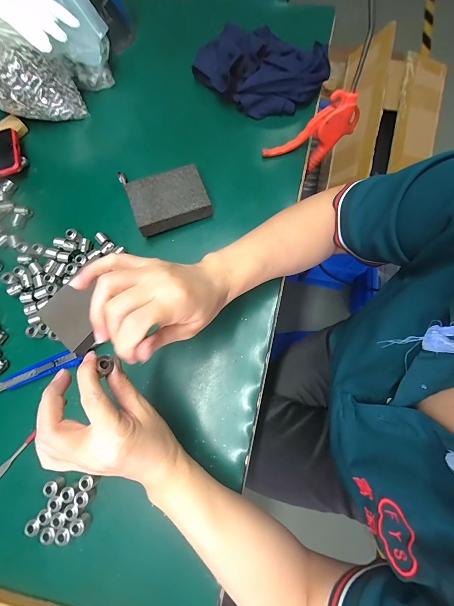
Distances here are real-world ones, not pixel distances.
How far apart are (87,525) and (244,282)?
1.019 ft

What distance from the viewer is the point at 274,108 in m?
0.394

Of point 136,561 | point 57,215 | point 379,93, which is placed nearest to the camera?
point 136,561

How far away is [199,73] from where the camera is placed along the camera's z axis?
15.61 inches

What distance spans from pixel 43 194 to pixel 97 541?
1.464 ft

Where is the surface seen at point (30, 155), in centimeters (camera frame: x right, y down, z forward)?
(-29.9, -22.4, 41.9)

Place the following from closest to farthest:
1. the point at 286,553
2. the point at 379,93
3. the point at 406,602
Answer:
the point at 406,602
the point at 286,553
the point at 379,93

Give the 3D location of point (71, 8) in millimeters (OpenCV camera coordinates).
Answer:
(-198, -374, 351)

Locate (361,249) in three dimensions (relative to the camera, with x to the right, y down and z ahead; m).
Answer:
(0.139, -0.056, 0.287)

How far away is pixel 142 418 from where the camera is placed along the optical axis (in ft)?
0.779

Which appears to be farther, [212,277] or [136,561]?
[136,561]

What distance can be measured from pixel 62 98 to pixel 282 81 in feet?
1.024

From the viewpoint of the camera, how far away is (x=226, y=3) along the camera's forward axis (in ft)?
1.534

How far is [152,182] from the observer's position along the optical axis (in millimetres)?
357

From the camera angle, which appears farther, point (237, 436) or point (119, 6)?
point (119, 6)

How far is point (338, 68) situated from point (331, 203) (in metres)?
1.222

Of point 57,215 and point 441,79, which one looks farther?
point 441,79

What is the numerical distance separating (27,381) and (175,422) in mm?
192

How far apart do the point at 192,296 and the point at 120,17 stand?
491 mm

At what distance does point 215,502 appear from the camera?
0.254m

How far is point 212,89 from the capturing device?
39.3cm

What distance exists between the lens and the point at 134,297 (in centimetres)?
20.4

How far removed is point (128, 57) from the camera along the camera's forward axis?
0.437 meters
